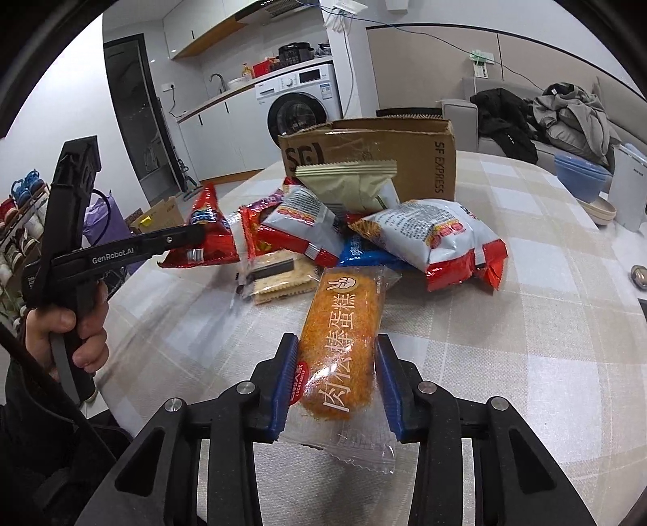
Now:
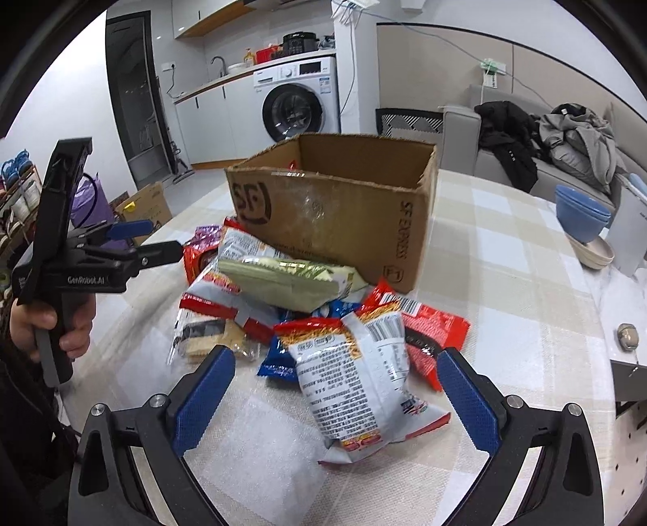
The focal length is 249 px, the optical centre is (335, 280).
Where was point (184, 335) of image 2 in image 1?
[248, 281]
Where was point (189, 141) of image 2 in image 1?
[195, 158]
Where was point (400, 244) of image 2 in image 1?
[438, 181]
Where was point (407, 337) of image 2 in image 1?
hidden
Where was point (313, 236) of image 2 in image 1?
hidden
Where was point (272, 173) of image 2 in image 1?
[326, 133]
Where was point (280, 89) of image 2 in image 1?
[283, 99]
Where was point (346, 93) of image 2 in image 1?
[347, 97]
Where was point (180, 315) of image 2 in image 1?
[242, 265]
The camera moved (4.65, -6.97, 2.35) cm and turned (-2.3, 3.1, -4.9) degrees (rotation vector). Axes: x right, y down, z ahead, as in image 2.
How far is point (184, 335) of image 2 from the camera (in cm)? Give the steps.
Match in image 1: (248, 281)
Lens distortion: too large to triangulate
Depth by eye ≈ 19.6 cm
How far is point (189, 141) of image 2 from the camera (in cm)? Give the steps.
Match in image 1: (195, 158)
Lens distortion: too large to triangulate
Depth by eye ≈ 209.1 cm
